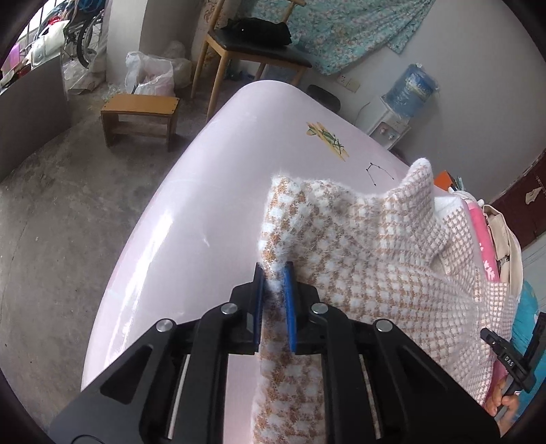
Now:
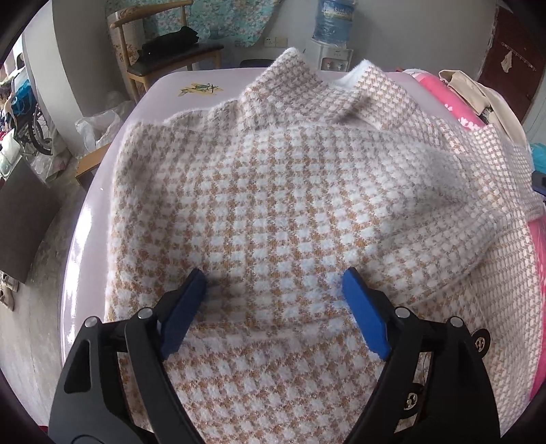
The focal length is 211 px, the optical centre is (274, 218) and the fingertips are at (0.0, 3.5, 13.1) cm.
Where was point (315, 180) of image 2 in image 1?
[424, 326]
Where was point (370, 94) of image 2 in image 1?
[452, 236]
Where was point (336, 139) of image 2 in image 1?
[440, 291]
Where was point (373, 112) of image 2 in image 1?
[448, 255]
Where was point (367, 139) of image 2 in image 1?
[450, 293]
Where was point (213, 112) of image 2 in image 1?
[364, 208]
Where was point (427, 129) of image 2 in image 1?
[470, 279]
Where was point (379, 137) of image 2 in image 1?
[454, 292]
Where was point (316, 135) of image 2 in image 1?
[433, 285]
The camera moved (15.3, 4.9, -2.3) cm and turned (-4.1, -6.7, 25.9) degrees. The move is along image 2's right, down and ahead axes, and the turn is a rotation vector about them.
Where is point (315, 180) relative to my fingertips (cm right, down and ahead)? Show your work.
In image 1: (424, 326)
Lens distortion: too large to triangulate
Depth: about 15.5 cm
Right of the camera = (x - centre x) * depth / focal length = (315 - 274) * 15.5 / 211 = 3.0 cm
Down from the camera = (y - centre y) * depth / focal length = (180 - 218) * 15.5 / 211 = -2.8 cm
Offset = (right, down, depth) - fingertips = (3.0, -2.8, 15.5) - (0.0, 3.5, 13.1) = (3.0, -6.3, 2.4) cm
Between the fingers? no
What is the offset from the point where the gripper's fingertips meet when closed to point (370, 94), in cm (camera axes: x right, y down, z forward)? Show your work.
In image 1: (452, 236)
Lens distortion: too large to triangulate
Depth: about 23.2 cm
Right of the camera: about 13.4 cm
Down from the camera: about -17.1 cm
Offset = (right, down, depth) - fingertips = (13.4, -17.1, 23.2) - (0.0, 3.5, 13.1) = (13.4, -20.6, 10.1) cm
Between the fingers? no
